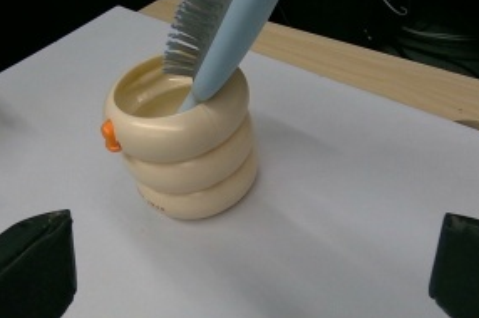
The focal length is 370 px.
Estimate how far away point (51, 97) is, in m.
0.454
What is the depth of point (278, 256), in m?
0.258
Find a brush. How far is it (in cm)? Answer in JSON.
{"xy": [220, 19], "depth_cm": 17.2}
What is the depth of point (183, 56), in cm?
19.6
